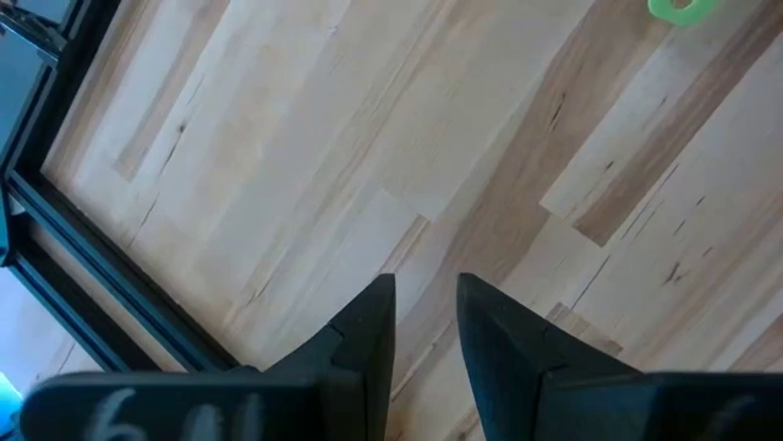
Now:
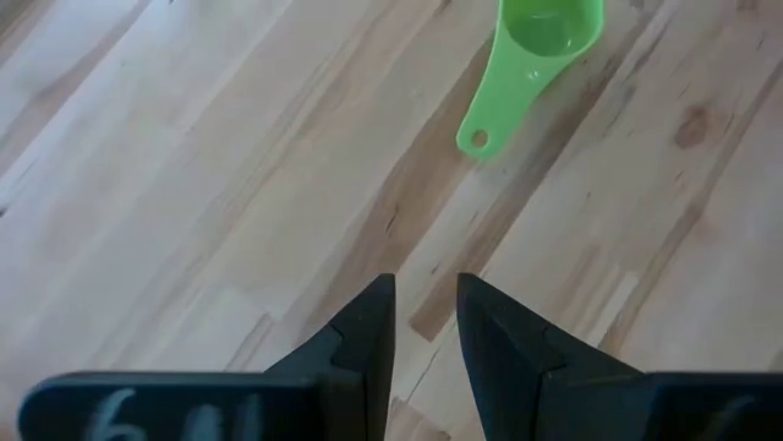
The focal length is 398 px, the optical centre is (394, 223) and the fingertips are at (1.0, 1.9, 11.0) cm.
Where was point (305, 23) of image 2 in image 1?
out of view
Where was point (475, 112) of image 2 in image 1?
out of view
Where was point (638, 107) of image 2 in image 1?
out of view
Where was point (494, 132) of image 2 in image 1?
out of view
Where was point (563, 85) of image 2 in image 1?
out of view
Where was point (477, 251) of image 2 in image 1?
[664, 145]
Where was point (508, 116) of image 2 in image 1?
out of view
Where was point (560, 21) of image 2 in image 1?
out of view
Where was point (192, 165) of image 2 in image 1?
[339, 68]
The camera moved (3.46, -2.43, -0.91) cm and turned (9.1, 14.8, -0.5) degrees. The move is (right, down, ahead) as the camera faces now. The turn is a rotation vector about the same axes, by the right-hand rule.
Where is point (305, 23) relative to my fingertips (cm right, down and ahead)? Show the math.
In image 1: out of view, so can't triangulate
Depth by eye ~ 28.8 cm
Right of the camera = (x - centre x) * depth / focal length = (305 - 394) * 28.8 / 398 = -6.4 cm
Down from the camera = (y - centre y) * depth / focal length = (23 - 223) * 28.8 / 398 = -14.5 cm
Offset = (right, down, depth) - fingertips = (-6.4, -14.5, 28.8) - (1.0, 1.9, 11.0) = (-7.4, -16.4, 17.8) cm
Between the fingers? no
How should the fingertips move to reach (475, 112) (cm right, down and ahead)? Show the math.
In image 1: out of view, so can't triangulate
Depth by eye ~ 25.0 cm
Right of the camera = (x - centre x) * depth / focal length = (475 - 394) * 25.0 / 398 = 5.1 cm
Down from the camera = (y - centre y) * depth / focal length = (112 - 223) * 25.0 / 398 = -7.0 cm
Offset = (right, down, depth) - fingertips = (5.1, -7.0, 25.0) - (1.0, 1.9, 11.0) = (4.1, -8.9, 14.0) cm
Between the fingers? no
